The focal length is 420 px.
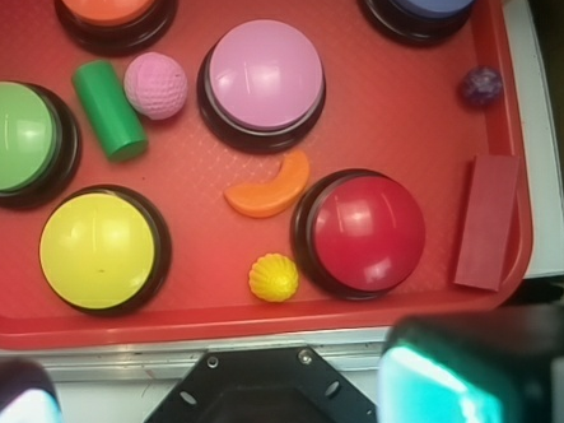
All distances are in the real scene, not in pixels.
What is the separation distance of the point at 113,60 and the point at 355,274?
0.724 feet

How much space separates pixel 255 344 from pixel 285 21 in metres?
0.230

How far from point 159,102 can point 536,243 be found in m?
0.291

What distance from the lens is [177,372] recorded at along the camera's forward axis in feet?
0.882

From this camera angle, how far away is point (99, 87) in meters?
0.253

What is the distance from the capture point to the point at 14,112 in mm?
242

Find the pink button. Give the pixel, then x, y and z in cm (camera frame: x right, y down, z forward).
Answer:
(265, 78), at (-1.0, -8.3, 26.6)

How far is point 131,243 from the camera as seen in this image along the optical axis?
0.794 ft

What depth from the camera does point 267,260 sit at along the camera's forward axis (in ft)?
0.909

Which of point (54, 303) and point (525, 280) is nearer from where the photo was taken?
point (54, 303)

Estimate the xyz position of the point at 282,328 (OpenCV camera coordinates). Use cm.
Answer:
(0.1, 7.6, 27.3)

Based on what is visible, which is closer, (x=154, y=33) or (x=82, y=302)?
(x=82, y=302)

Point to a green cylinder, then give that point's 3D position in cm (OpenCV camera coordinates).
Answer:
[110,110], at (-10.6, -6.4, 25.3)

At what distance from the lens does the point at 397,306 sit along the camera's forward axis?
290mm

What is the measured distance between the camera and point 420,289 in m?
0.304

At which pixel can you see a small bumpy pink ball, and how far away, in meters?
(155, 86), 0.253 meters

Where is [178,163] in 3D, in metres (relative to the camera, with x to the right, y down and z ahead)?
(-0.070, -0.033, 0.285)

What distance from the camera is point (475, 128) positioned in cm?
32.4

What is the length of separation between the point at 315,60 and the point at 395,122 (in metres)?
0.079

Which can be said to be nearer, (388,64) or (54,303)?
(54,303)
